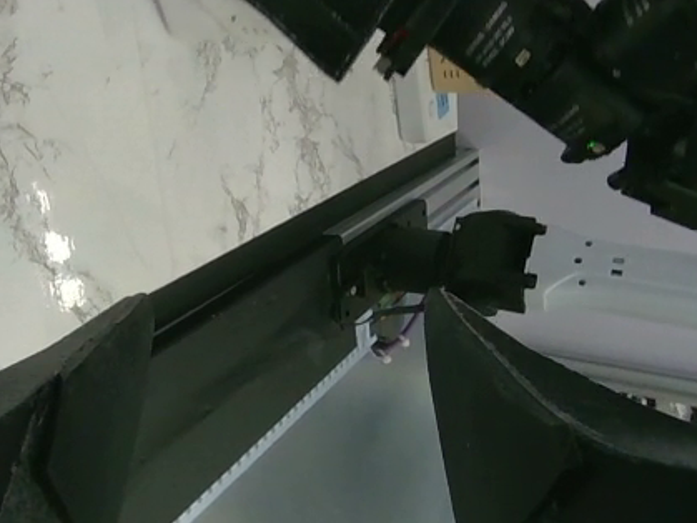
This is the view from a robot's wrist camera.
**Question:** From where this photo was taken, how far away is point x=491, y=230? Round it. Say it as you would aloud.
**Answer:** Fifty-seven centimetres

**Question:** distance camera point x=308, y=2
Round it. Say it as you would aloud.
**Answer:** Thirty centimetres

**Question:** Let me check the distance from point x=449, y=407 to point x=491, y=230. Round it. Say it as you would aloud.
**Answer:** Forty-six centimetres

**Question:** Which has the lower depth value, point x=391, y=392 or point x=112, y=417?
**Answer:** Point x=112, y=417

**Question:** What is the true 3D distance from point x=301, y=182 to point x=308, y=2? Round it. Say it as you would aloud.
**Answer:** Twenty-three centimetres

